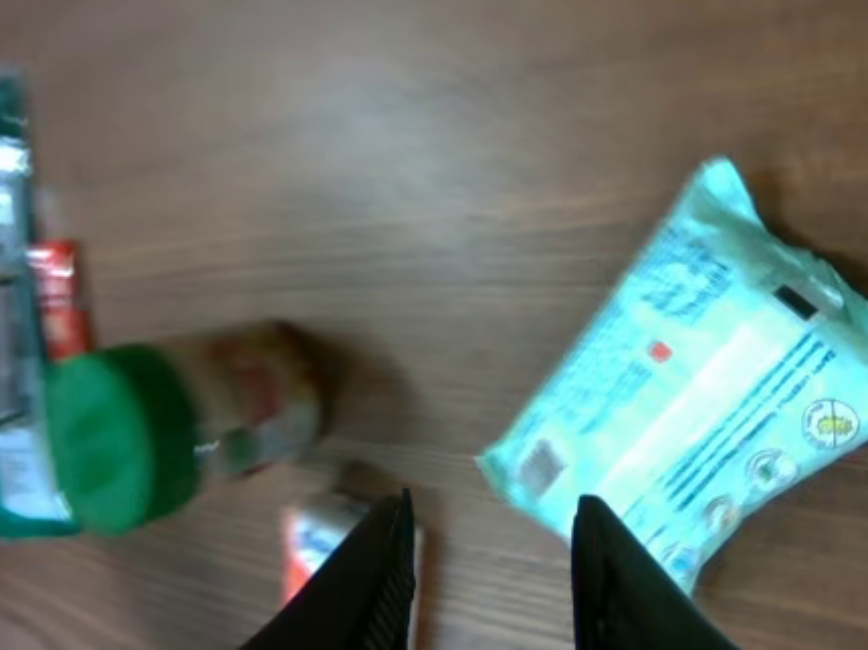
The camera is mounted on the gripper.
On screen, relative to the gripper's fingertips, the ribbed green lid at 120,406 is higher.
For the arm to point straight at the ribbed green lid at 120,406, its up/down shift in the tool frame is 5.7 centimetres down.
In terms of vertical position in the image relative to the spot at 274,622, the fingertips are further up.
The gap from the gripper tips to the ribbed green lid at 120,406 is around 17.7 centimetres.
